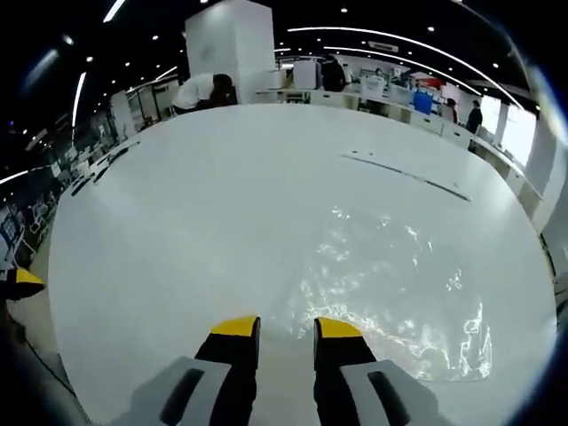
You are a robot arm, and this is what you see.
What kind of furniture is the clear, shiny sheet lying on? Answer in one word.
Table

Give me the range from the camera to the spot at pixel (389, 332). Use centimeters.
About 12.0 centimeters from the camera.

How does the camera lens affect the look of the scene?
Strong fisheye distortion, dark corners

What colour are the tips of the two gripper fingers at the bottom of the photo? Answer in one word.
Yellow

